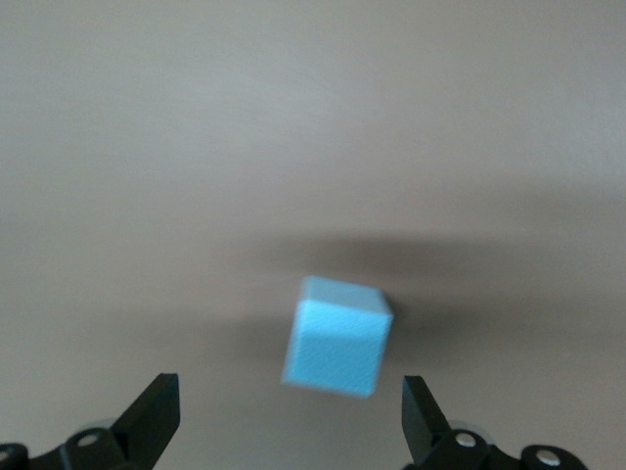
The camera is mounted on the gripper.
Input: to get to the blue block, which way does the gripper go and how far on each axis
Round it.
Output: Right by 3 cm, up by 1 cm and forward by 7 cm.
